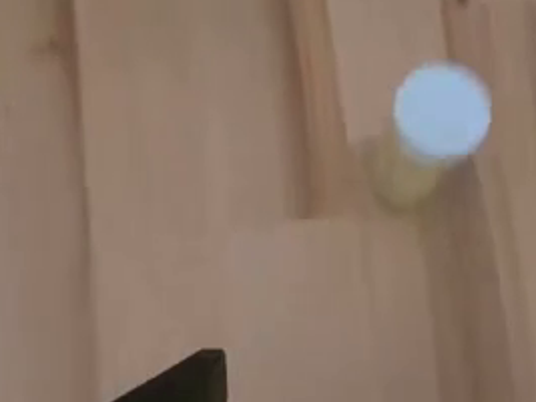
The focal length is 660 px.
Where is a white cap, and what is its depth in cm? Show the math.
Location: (444, 99)
Edge pixels: (394, 112), (488, 112)
Span in pixels = 488 - 394 = 94 px
Real span ≈ 2.5 cm
Distance = focal length × real span / span in pixels = 660 × 2.5 / 94 = 17.6 cm
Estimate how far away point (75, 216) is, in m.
0.224
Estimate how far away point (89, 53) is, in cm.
23.6
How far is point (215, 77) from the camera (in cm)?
23.7
